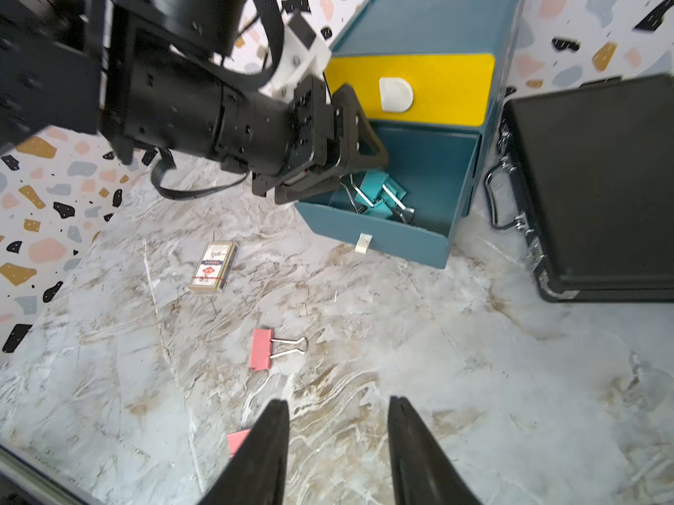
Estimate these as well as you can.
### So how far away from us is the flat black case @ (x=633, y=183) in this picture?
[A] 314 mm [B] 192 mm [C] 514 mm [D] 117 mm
[A] 314 mm

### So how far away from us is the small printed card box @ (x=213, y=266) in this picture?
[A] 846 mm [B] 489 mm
[B] 489 mm

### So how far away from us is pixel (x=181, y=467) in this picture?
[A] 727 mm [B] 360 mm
[B] 360 mm

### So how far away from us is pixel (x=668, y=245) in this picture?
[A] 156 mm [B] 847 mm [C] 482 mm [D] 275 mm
[D] 275 mm

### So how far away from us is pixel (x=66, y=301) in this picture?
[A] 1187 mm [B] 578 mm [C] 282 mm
[B] 578 mm

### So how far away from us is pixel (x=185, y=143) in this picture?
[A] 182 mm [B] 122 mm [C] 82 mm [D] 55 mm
[A] 182 mm

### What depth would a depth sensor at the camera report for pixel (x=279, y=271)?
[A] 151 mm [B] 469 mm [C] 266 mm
[B] 469 mm

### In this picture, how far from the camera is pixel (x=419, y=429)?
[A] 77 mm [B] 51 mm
[A] 77 mm

